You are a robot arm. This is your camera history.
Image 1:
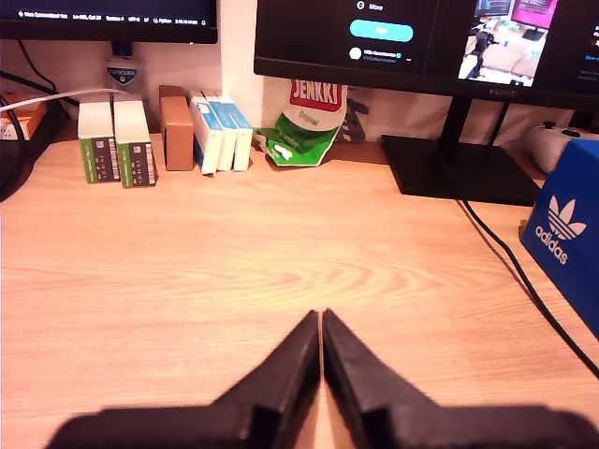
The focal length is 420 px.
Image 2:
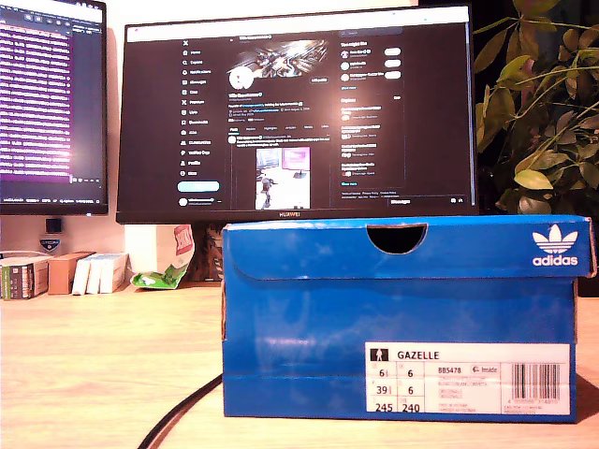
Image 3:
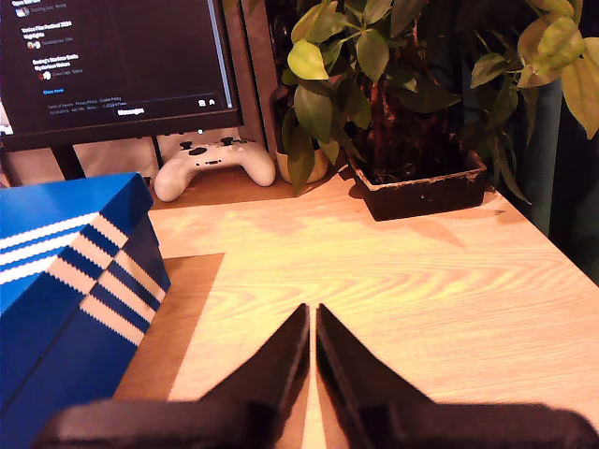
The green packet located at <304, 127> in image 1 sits 0.568 m from the camera.
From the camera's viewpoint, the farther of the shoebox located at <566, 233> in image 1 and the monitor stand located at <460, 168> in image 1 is the monitor stand.
